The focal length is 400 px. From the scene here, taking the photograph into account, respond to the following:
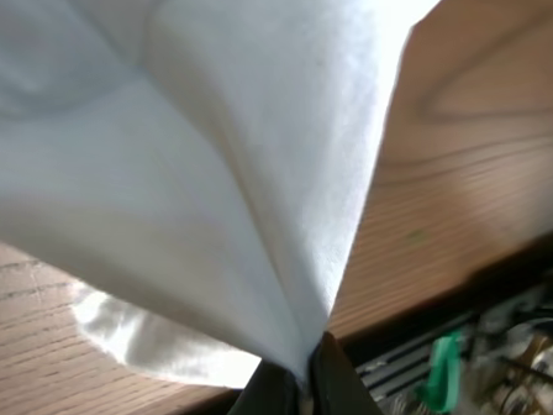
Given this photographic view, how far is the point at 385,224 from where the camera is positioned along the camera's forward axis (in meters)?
0.246

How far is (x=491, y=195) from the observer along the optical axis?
28.3cm

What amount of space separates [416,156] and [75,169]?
0.177 m

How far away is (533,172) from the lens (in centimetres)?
29.4

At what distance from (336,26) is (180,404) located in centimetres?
22.1

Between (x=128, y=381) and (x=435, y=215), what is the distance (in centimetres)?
20.8

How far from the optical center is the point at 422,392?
12.34 inches

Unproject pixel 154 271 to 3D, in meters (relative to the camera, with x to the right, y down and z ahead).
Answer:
(-0.054, 0.029, 0.186)

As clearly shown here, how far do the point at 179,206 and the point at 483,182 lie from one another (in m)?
0.209

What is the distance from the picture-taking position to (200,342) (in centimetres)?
21.7

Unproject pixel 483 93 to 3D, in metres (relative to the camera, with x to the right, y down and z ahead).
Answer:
(0.126, -0.069, 0.234)

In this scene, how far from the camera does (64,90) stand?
155mm

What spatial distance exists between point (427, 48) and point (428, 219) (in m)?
0.111

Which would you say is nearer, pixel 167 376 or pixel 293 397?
pixel 293 397

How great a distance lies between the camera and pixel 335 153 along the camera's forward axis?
0.689 ft

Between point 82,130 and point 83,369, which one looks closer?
point 82,130

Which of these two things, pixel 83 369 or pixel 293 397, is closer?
pixel 293 397

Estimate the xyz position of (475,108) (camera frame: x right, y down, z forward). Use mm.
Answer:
(123, -61, 237)

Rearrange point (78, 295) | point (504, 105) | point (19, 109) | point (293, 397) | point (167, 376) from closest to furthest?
point (293, 397) < point (19, 109) < point (78, 295) < point (167, 376) < point (504, 105)

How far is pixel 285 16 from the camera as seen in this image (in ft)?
0.568

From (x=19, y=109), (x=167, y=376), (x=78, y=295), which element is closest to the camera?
(x=19, y=109)

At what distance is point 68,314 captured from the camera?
182 millimetres

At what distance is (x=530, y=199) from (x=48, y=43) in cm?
33.3
